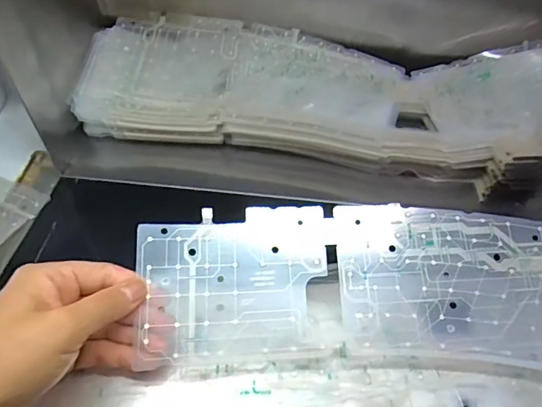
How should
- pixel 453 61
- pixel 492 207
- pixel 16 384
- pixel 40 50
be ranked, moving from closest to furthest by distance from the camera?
pixel 16 384 → pixel 40 50 → pixel 492 207 → pixel 453 61

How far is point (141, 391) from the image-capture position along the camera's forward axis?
29.0 cm

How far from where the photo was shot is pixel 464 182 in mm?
413

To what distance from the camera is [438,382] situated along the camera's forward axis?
29.7 cm

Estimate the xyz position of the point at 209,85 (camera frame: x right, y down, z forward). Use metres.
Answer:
(-0.057, -0.110, 0.427)

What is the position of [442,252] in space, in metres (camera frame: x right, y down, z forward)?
(0.120, 0.034, 0.312)

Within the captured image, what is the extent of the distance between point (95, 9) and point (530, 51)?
0.428 meters

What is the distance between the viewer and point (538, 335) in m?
0.292

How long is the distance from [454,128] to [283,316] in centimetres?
24.4

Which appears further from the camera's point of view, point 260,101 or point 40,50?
point 260,101

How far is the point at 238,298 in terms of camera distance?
0.970ft

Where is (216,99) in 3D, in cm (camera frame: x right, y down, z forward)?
(-5.0, -9.4, 41.6)

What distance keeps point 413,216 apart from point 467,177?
0.130 m

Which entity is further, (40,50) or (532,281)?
(40,50)

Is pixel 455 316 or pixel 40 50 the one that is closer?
pixel 455 316

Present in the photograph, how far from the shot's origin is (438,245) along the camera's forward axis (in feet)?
1.029

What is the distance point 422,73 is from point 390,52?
4.1cm

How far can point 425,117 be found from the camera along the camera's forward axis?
423mm

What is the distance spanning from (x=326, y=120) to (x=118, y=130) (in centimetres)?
18.9

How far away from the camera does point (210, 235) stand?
1.006 feet

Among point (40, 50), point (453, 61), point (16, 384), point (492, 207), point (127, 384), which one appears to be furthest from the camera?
point (453, 61)

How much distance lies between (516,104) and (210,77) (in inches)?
11.50

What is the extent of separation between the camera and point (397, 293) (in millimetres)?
301
